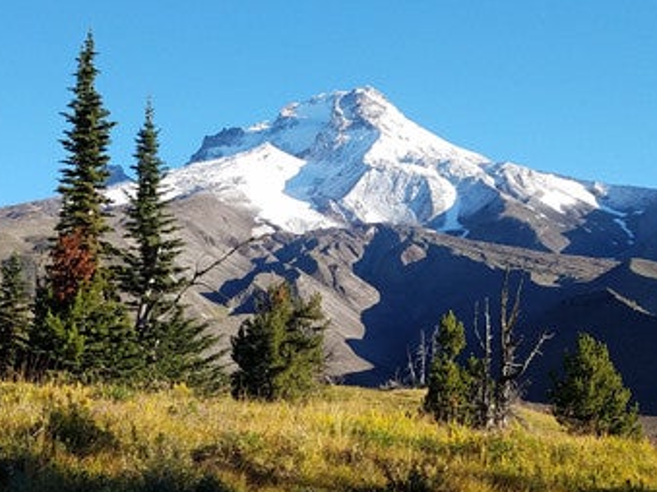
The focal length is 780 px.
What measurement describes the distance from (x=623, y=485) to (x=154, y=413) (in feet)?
19.2

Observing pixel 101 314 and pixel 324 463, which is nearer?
pixel 324 463

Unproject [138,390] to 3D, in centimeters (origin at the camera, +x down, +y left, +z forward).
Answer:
(256, 338, 1364)

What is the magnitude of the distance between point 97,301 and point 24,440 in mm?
35423

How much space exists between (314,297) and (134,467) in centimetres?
5769

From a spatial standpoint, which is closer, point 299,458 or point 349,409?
point 299,458

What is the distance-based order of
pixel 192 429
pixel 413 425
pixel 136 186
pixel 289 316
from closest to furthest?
pixel 192 429 → pixel 413 425 → pixel 136 186 → pixel 289 316

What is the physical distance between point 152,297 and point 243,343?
1274 cm

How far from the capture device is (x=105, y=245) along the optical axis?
150ft

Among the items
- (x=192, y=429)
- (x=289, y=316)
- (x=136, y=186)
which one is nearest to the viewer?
(x=192, y=429)

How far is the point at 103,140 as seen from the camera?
149 feet

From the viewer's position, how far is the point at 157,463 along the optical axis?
675 cm

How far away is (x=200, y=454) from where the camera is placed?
26.6 feet

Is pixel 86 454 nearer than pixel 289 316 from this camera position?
Yes

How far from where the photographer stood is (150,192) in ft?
160

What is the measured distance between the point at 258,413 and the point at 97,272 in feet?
117

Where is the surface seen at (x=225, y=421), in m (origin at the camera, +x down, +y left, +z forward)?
(2.28, 1.34, 10.00)

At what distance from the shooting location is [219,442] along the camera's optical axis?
847 centimetres

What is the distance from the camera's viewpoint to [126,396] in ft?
36.8

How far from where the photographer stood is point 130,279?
50.0m

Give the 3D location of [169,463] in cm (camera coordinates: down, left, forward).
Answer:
(189, 139, 667)

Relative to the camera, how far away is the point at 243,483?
726 cm

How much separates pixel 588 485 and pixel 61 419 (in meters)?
6.21
